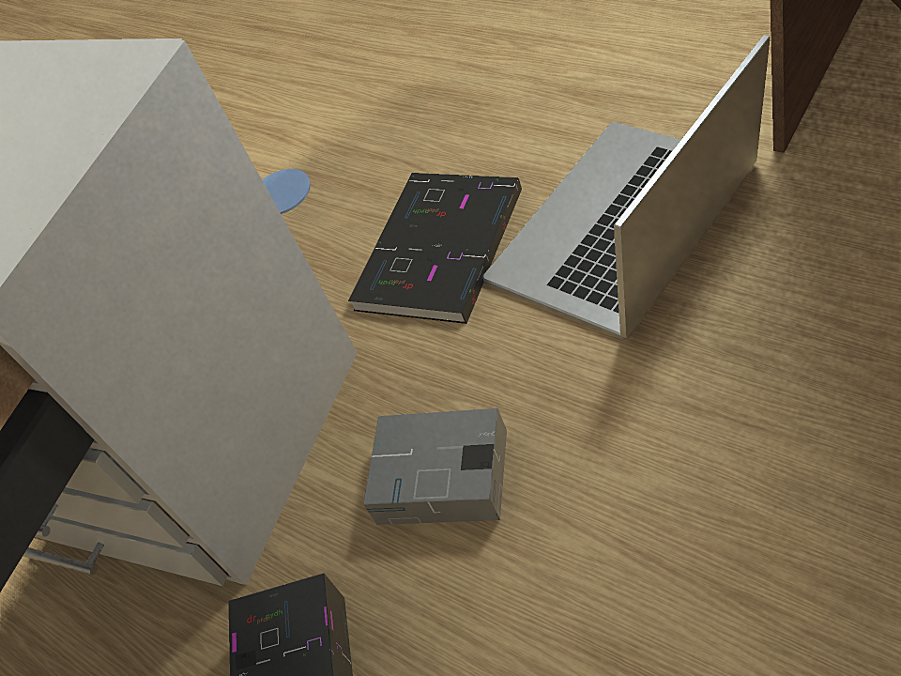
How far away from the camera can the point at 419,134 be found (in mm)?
1481

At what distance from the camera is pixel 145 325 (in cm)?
88.6

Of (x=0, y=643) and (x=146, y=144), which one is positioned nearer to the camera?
(x=146, y=144)

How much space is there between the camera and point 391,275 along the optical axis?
50.46 inches

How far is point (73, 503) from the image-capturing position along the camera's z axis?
1.00 metres

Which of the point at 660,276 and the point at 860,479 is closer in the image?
the point at 860,479

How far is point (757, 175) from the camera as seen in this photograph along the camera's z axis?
1.25 meters

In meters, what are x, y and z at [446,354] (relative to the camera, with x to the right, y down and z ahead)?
(-0.005, 0.020, 1.204)

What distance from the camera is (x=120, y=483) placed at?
906 mm

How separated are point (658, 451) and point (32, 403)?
0.62 metres

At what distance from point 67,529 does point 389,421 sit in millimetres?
376

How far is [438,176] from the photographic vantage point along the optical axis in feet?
4.52

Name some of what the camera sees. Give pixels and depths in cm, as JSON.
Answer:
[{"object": "book", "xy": [436, 247], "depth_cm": 129.2}, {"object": "box", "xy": [436, 468], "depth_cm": 104.9}]

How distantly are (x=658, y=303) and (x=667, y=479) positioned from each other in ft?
0.77

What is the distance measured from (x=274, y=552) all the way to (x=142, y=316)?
1.121 feet

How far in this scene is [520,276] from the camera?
48.59 inches

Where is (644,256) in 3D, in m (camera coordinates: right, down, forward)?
(0.209, -0.088, 1.070)

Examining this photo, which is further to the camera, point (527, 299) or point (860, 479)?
point (527, 299)
